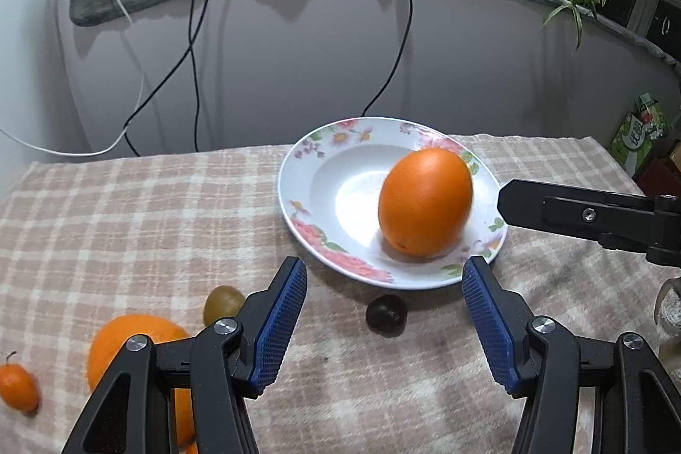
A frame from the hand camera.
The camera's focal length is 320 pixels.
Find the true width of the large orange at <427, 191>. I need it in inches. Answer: 2.3 in
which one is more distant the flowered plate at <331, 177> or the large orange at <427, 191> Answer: the flowered plate
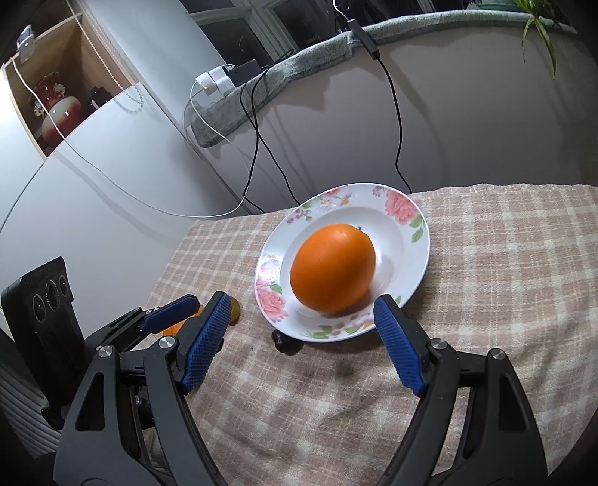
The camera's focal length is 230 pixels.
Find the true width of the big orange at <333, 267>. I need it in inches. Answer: 2.4 in
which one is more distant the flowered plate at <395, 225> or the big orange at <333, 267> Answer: the flowered plate
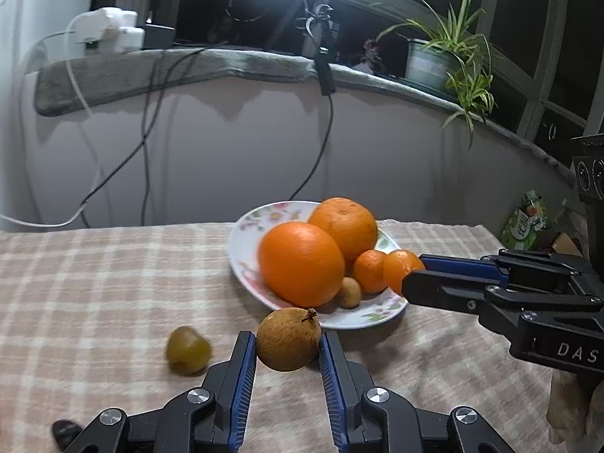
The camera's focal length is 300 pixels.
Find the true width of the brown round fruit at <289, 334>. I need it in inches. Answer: 1.0 in
